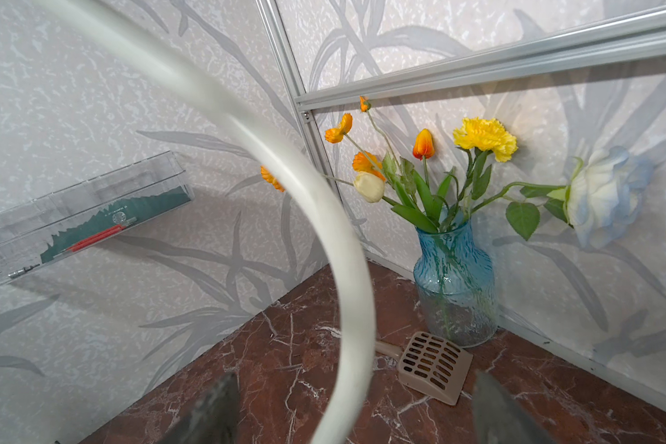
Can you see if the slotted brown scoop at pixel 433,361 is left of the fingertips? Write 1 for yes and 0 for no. 0
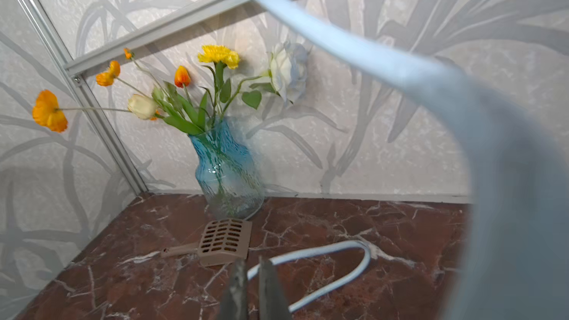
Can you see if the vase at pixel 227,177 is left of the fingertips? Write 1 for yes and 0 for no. 1
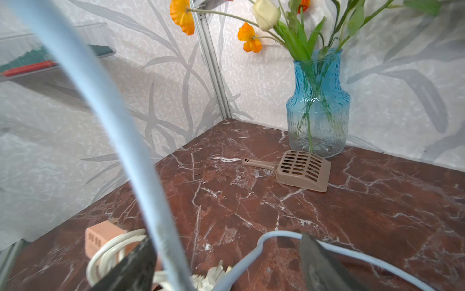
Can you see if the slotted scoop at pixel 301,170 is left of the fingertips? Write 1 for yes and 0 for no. 0
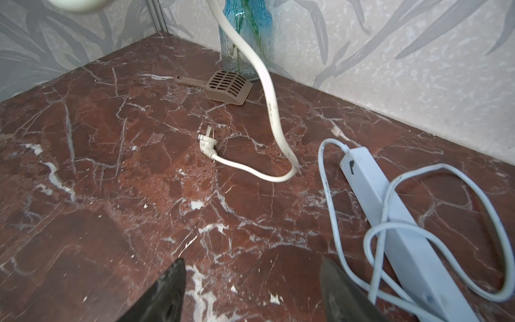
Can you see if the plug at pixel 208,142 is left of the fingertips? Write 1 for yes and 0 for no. 1
